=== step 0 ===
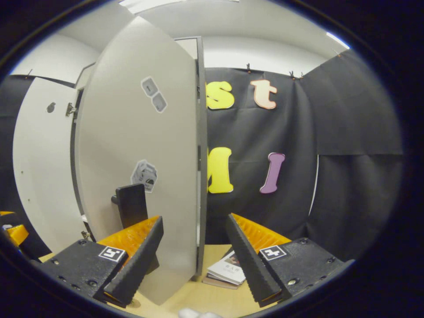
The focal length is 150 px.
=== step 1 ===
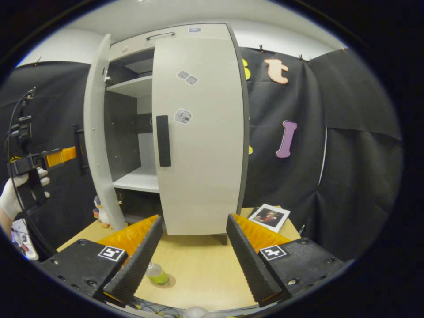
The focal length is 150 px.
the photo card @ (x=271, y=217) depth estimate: 61 centimetres
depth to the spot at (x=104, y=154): 41 centimetres
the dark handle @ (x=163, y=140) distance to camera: 34 centimetres
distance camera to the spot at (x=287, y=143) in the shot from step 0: 82 centimetres
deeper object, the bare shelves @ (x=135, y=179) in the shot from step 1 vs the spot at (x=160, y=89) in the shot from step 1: the bare shelves @ (x=135, y=179) in the shot from step 1
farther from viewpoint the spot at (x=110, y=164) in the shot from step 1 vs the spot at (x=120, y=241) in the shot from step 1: the spot at (x=110, y=164) in the shot from step 1
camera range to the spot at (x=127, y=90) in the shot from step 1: 46 centimetres
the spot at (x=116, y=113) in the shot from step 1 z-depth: 47 centimetres
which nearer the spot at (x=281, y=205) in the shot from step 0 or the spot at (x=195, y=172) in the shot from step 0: the spot at (x=195, y=172) in the shot from step 0
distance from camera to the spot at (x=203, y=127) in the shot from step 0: 30 centimetres
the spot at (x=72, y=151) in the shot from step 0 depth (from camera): 33 centimetres
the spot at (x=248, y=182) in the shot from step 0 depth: 83 centimetres
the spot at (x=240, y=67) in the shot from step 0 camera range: 84 centimetres
